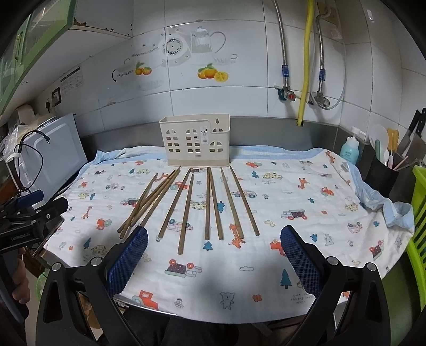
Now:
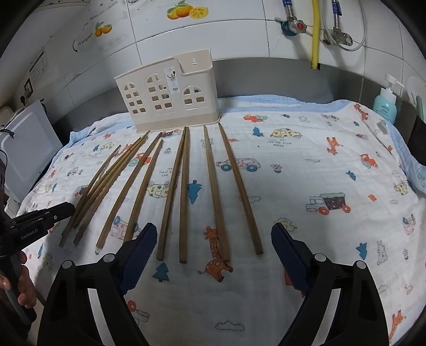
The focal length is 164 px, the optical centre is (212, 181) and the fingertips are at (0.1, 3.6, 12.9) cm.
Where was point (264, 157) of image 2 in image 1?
[258, 190]
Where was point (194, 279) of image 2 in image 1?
[226, 247]
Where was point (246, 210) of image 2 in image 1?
[250, 216]
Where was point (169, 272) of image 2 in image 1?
[212, 245]
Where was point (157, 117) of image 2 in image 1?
[187, 157]
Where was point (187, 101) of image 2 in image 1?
[211, 150]
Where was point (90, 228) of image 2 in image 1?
[147, 226]
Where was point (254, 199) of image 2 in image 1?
[253, 211]
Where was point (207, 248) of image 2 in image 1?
[231, 233]
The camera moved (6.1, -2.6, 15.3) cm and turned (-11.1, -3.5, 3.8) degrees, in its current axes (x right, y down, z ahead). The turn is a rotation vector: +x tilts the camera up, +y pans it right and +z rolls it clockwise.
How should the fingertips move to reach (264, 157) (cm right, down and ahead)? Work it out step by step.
Same point in image 1: (258, 190)
Lens distortion: small
With the camera's turn undone = (258, 190) rotated by (11.1, 3.5, -3.8) degrees = (269, 154)
Disparity in x = 269 − 264 = 5 px, too small to triangulate
Depth ≈ 21.3 cm
Right of the camera ≈ 7.0 cm
Down from the camera ≈ -3.2 cm
From the fingertips = (right, down, depth) − fingertips = (7.0, -3.2, 21.3) − (0.1, 3.6, 12.9) = (6.9, -6.8, 8.4) cm
Would closing now pinch that exact spot? no
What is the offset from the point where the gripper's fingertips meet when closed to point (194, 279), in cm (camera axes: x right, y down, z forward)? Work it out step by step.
Same point in image 1: (226, 247)
Lens distortion: noticeable, but triangulation still works here
With the camera's turn undone = (226, 247) rotated by (11.1, 3.5, -3.8) degrees = (238, 211)
Disparity in y = 211 − 279 = -68 px
Pixels from centre = 211 − 181 = 30 px
Depth = (focal length × move down − pixels from centre × move ahead) / disparity = (164 × (-2.6) − 30 × 15.3) / (-68) = (-426.4 − 459) / (-68) = -885.4 / (-68) = 13.0 cm
Right of the camera ≈ -1.6 cm
Down from the camera ≈ 9.0 cm
From the fingertips = (right, down, depth) − fingertips = (-1.6, 9.0, 13.0) − (0.1, 3.6, 12.9) = (-1.7, 5.4, 0.1) cm
Would closing now pinch that exact spot? no
